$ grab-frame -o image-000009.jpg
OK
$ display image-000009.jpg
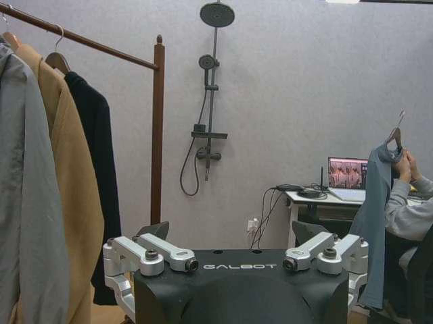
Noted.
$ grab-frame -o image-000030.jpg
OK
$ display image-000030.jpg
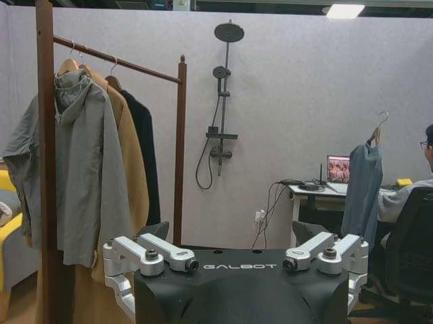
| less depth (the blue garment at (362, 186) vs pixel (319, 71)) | the blue garment at (362, 186) |
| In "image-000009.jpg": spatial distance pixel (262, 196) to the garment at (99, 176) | 1.6 m |
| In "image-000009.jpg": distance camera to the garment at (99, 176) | 0.8 m |
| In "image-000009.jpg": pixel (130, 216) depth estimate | 2.2 m |
